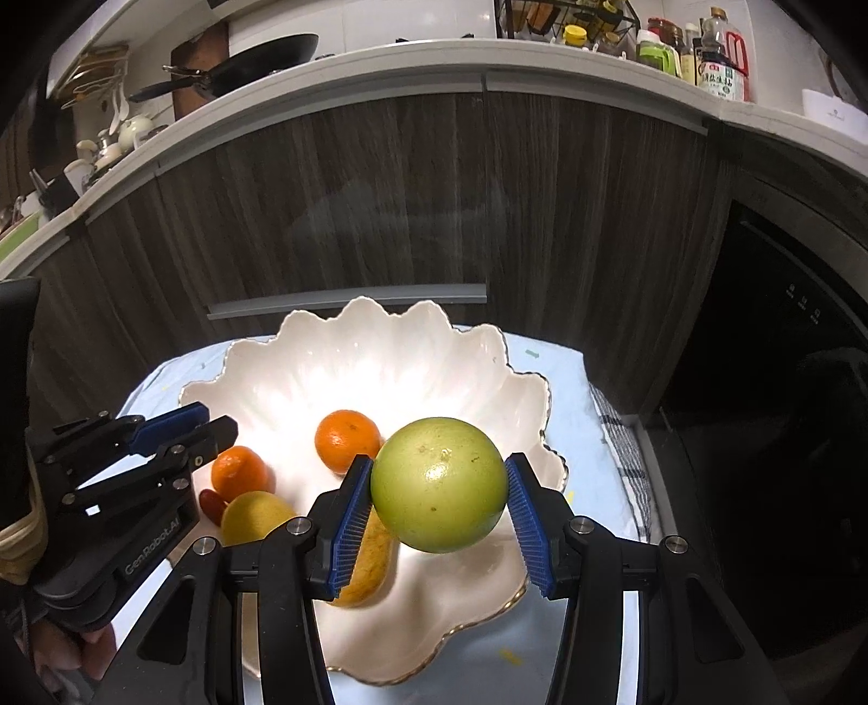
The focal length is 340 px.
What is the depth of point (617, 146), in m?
0.344
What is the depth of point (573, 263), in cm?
48.9
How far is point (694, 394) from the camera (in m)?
0.497
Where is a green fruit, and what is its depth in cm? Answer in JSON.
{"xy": [438, 484], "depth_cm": 9.1}
